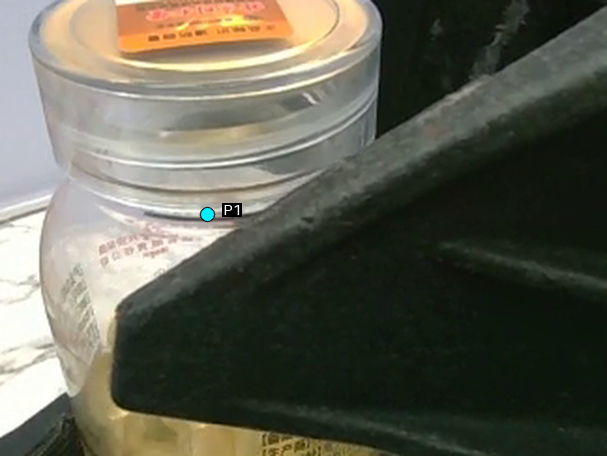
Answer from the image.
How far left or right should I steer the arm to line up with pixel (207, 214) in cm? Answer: 0.1 centimetres to the left, approximately.
